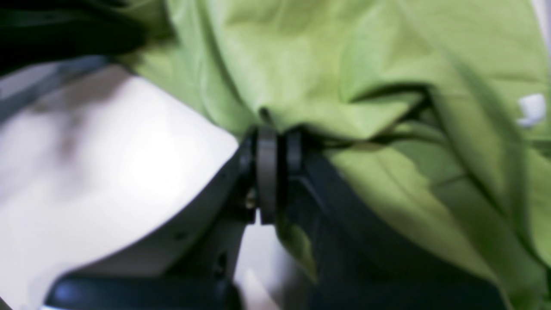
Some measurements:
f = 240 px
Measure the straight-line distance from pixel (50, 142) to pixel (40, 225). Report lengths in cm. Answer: 5.1
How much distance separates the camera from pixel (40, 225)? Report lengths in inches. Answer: 5.6
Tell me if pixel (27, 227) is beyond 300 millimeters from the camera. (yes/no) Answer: no
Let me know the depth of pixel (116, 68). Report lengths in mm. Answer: 153
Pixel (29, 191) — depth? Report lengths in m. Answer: 0.142
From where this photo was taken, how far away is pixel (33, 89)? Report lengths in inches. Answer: 5.9
